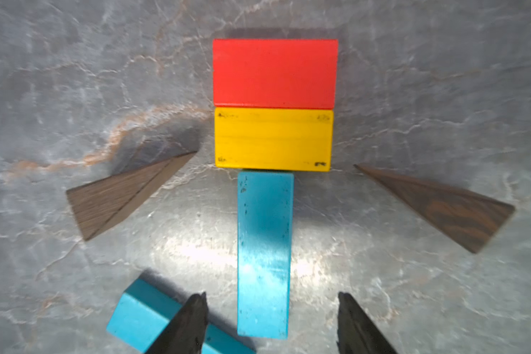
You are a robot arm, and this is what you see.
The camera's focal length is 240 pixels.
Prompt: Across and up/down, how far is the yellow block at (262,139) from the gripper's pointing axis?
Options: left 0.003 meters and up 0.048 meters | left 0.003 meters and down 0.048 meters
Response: left 0.003 meters and up 0.048 meters

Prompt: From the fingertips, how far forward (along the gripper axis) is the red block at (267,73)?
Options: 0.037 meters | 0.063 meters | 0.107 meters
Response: 0.063 meters

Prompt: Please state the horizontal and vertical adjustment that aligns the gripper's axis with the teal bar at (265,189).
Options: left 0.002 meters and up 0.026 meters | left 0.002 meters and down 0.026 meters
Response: left 0.002 meters and up 0.026 meters

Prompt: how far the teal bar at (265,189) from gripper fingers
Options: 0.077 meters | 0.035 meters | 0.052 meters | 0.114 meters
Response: 0.052 meters

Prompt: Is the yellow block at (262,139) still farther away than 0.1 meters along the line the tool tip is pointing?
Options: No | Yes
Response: No

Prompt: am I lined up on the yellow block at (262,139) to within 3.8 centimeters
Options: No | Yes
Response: No

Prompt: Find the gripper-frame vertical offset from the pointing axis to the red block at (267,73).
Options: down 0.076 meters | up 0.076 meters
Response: up 0.076 meters

